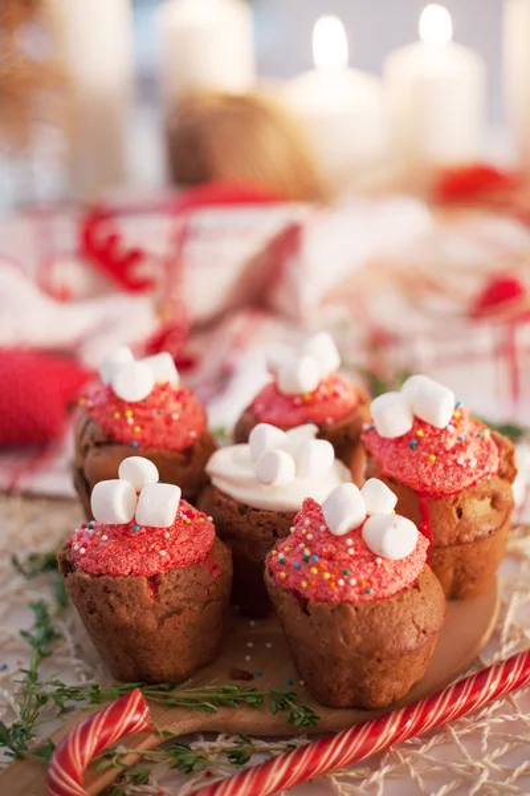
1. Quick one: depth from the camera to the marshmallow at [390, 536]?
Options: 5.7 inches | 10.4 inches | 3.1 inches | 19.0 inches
19.0 inches
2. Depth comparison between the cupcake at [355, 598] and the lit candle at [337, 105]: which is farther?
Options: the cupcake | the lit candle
the lit candle
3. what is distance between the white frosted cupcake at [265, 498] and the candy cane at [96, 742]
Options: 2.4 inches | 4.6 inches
4.6 inches
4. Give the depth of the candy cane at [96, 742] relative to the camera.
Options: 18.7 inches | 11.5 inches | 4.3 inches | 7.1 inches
18.7 inches
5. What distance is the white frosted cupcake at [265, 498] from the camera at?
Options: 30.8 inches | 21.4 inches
21.4 inches
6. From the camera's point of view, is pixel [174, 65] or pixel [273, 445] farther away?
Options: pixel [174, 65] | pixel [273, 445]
pixel [174, 65]
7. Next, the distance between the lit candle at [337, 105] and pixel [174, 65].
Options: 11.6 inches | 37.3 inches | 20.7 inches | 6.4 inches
6.4 inches
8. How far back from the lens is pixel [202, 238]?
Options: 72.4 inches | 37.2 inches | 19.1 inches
37.2 inches
